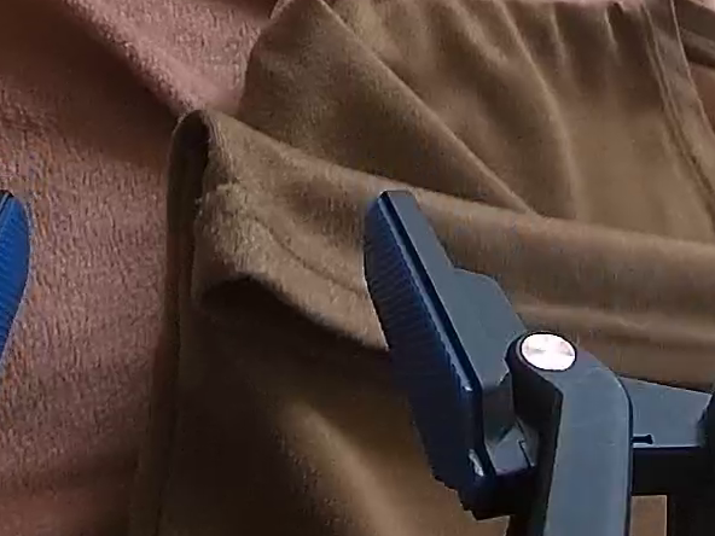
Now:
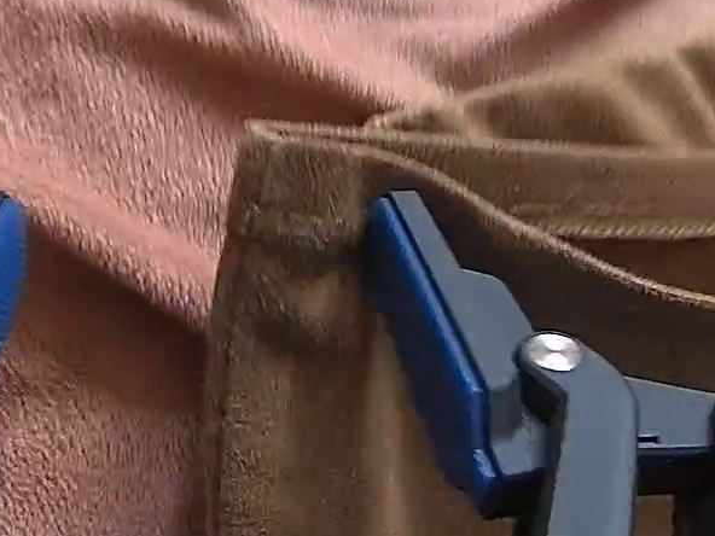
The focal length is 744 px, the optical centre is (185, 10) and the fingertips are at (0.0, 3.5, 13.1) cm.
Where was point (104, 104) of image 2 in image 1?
out of view
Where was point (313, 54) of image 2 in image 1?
out of view
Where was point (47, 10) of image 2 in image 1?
out of view
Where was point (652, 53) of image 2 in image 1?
out of view
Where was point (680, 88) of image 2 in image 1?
[500, 20]
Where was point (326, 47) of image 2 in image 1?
out of view
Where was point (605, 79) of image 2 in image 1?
out of view
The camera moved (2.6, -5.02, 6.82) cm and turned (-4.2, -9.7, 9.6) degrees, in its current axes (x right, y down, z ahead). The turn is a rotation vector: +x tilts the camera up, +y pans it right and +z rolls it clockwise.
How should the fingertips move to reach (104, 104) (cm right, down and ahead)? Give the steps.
Same point in image 1: out of view, so can't triangulate
Depth: about 15.0 cm
Right of the camera = (x - centre x) * depth / focal length = (104 - 185) * 15.0 / 744 = -1.6 cm
Down from the camera = (y - centre y) * depth / focal length = (104 - 10) * 15.0 / 744 = 1.9 cm
Offset = (right, down, depth) - fingertips = (-1.6, 1.9, 15.0) - (0.0, 3.5, 13.1) = (-1.6, -1.6, 1.9) cm
Between the fingers? no
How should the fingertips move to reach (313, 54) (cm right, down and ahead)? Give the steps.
Same point in image 1: out of view, so can't triangulate
Depth: about 14.9 cm
Right of the camera = (x - centre x) * depth / focal length = (313 - 185) * 14.9 / 744 = 2.6 cm
Down from the camera = (y - centre y) * depth / focal length = (54 - 10) * 14.9 / 744 = 0.9 cm
Offset = (right, down, depth) - fingertips = (2.6, 0.9, 14.9) - (0.0, 3.5, 13.1) = (2.6, -2.6, 1.8) cm
Between the fingers? no
